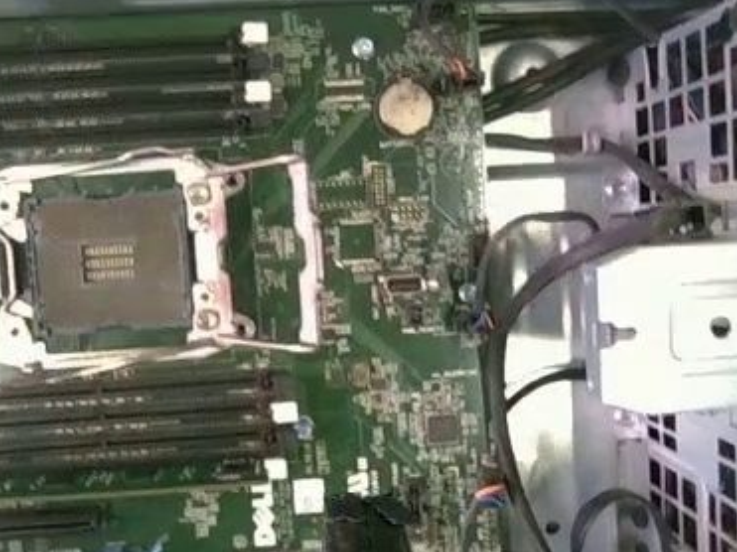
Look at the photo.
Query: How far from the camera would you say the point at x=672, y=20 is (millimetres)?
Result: ~291 millimetres.
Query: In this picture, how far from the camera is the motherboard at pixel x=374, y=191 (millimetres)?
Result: ~296 millimetres.
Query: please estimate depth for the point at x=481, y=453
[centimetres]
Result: ~30.6 centimetres.
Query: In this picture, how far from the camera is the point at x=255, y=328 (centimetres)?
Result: ~29.1 centimetres.
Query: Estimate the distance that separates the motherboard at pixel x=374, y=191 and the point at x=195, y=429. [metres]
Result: ~0.111 metres.
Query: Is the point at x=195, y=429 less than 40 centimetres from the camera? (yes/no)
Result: Yes.
